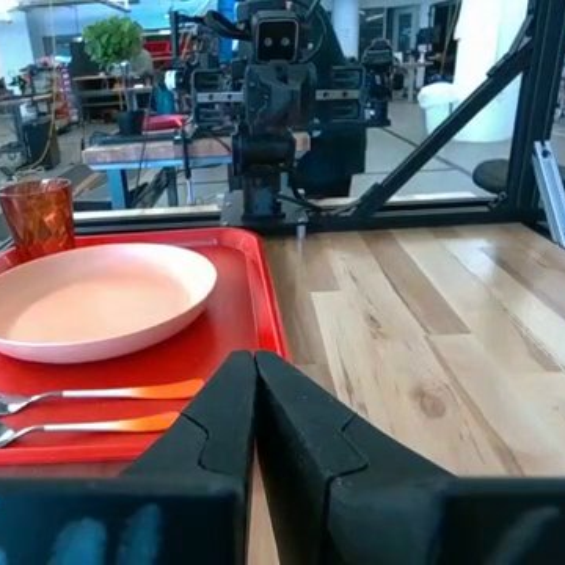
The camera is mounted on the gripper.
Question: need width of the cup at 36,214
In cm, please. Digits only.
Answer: 8.0

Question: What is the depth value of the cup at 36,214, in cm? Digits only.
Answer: 61.4

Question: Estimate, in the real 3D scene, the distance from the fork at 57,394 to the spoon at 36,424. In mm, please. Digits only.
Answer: 33

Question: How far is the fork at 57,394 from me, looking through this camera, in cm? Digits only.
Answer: 40.5

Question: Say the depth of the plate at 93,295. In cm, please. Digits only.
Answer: 57.9

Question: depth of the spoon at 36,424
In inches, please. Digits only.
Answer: 14.9

